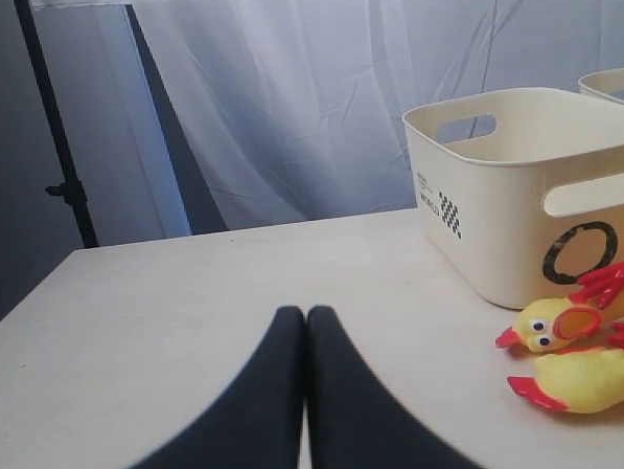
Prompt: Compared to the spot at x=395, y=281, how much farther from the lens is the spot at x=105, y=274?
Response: ~12.4 cm

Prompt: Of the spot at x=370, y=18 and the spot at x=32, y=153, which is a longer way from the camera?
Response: the spot at x=32, y=153

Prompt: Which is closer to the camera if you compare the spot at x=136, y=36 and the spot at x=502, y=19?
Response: the spot at x=502, y=19

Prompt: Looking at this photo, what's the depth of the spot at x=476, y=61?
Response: ~76.2 cm

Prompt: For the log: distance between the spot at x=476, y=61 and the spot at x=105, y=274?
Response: ~60.6 cm

